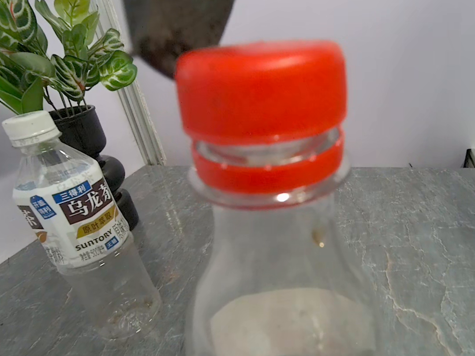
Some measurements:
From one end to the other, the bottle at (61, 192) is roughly 21.3 centimeters.
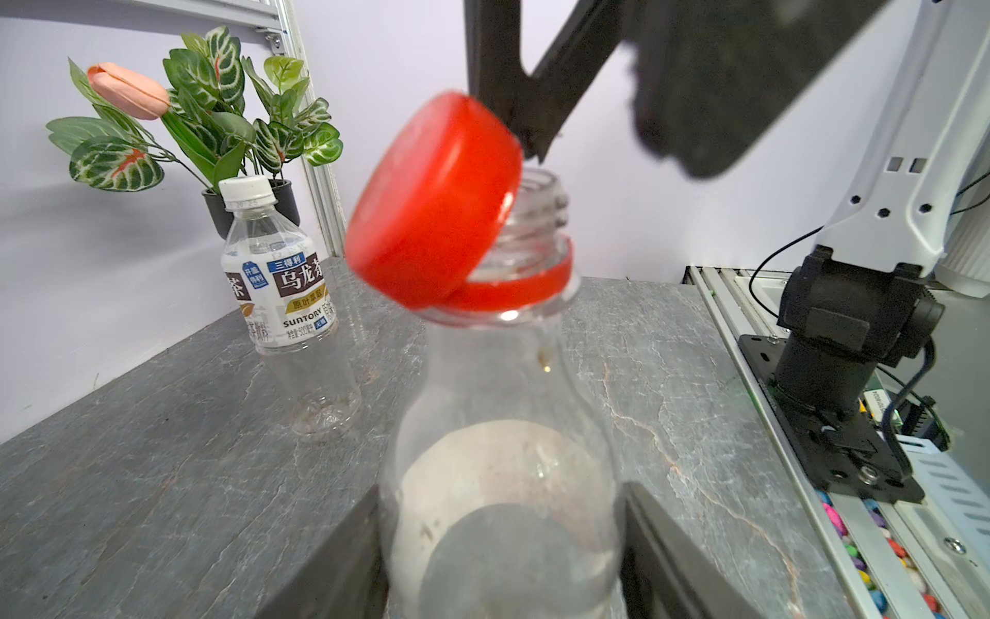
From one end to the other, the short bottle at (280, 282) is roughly 21.7 centimeters.
